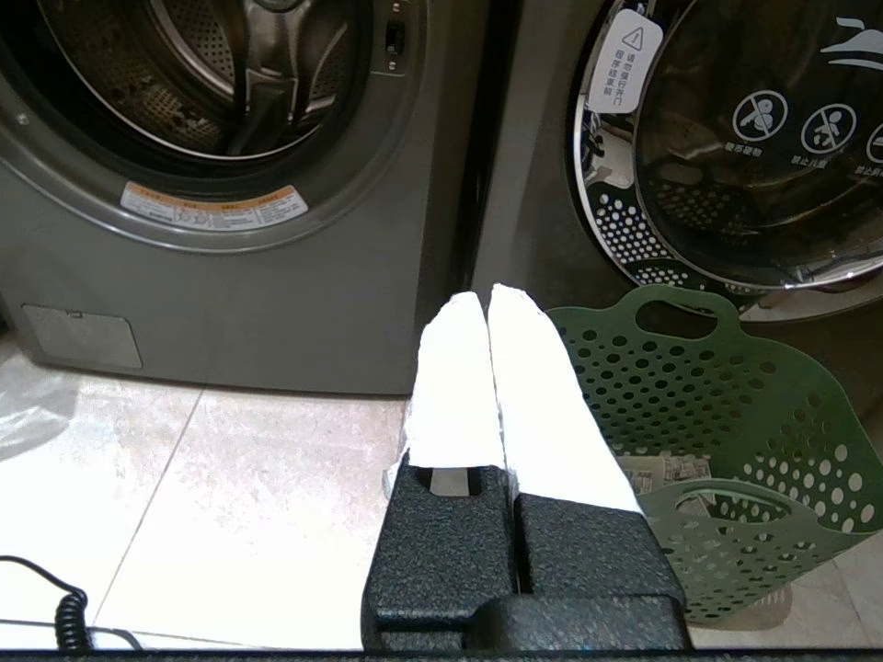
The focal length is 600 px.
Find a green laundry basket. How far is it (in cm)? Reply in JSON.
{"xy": [726, 398], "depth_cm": 83.7}
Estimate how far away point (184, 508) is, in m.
0.846
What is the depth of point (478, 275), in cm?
83.6
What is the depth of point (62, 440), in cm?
90.2
